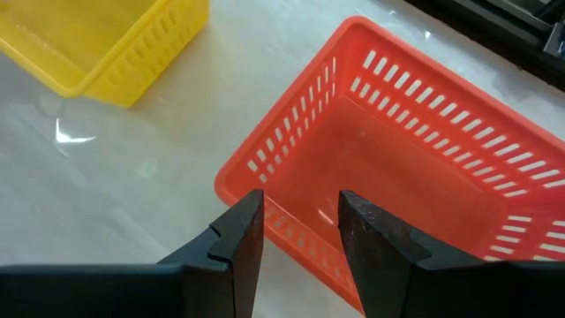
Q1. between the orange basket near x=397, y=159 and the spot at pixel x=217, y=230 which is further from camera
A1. orange basket near x=397, y=159

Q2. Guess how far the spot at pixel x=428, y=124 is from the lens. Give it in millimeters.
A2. 166

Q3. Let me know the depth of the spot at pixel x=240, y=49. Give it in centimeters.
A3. 20.5

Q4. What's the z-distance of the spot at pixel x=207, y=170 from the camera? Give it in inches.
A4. 7.3

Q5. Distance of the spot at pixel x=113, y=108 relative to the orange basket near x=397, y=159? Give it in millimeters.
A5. 193

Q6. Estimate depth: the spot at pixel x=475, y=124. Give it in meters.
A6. 0.146

